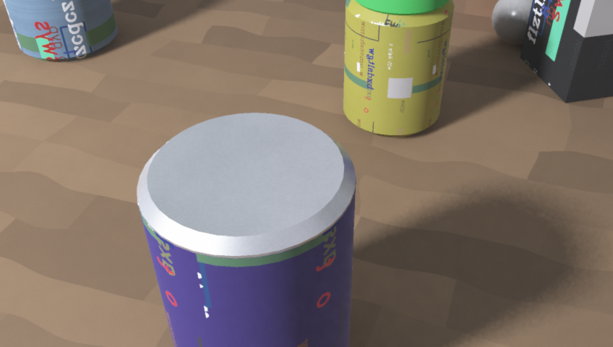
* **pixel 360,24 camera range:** 36.2 centimeters
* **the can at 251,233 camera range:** 18.4 centimeters
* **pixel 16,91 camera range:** 46.1 centimeters
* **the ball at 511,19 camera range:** 47.7 centimeters
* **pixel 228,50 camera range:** 50.4 centimeters
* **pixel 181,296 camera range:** 20.5 centimeters
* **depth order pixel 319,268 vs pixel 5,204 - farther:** pixel 5,204
